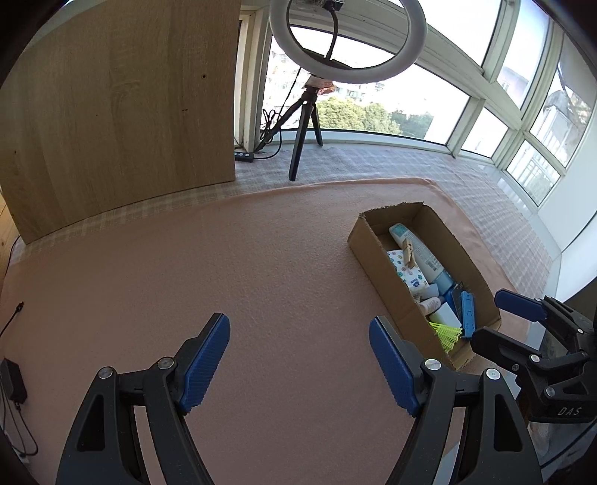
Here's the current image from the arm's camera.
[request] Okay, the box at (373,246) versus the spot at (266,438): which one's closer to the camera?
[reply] spot at (266,438)
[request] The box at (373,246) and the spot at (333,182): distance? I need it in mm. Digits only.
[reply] 206
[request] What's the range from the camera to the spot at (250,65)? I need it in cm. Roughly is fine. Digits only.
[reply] 33
